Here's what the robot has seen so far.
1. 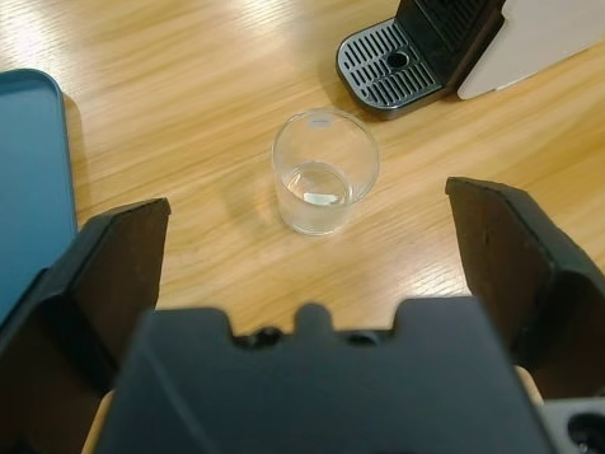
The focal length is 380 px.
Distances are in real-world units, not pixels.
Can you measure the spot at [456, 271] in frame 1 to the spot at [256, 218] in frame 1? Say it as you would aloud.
Seven inches
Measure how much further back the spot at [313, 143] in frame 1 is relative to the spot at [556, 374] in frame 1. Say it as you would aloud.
Nine inches
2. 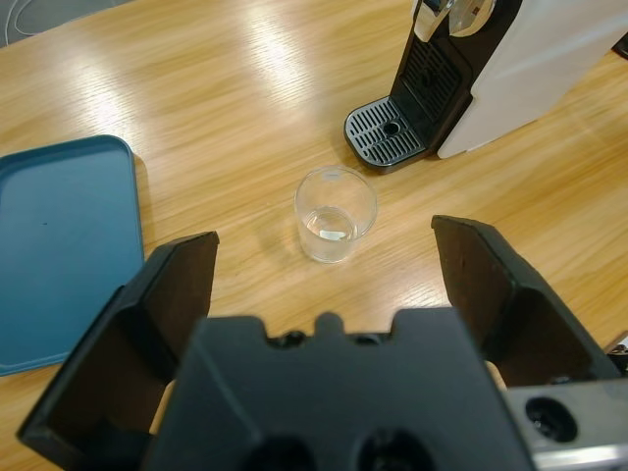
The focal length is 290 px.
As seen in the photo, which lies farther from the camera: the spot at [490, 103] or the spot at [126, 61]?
The spot at [126, 61]
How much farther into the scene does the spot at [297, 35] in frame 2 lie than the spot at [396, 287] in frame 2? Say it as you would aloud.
Four inches
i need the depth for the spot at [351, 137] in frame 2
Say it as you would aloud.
Thirteen inches
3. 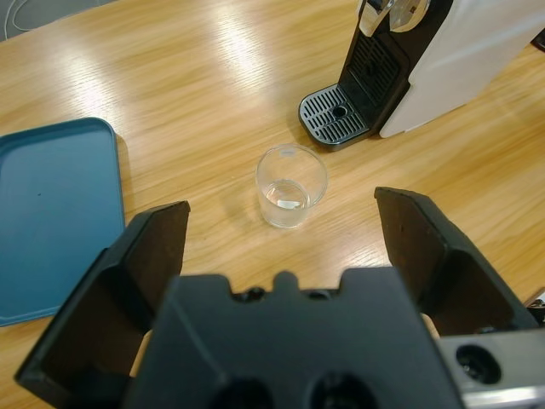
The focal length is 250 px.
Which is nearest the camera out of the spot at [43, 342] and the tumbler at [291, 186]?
The spot at [43, 342]
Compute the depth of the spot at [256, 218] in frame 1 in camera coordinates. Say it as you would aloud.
Twelve inches
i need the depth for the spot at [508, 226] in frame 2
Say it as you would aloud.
Thirteen inches
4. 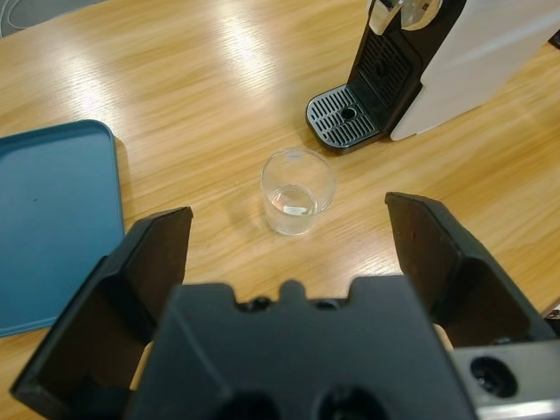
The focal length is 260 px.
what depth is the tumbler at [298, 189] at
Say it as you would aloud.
Thirteen inches
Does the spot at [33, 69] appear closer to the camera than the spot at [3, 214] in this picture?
No
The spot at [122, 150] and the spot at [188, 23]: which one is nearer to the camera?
The spot at [122, 150]
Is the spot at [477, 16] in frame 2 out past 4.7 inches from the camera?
Yes
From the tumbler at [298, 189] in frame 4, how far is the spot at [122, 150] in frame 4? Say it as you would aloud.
Nine inches
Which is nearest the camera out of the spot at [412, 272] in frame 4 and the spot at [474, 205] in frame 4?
The spot at [412, 272] in frame 4
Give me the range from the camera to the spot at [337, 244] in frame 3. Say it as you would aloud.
Twelve inches
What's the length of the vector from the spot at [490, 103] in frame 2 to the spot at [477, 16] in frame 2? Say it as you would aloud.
Four inches
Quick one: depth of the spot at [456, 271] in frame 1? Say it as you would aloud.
Twelve inches
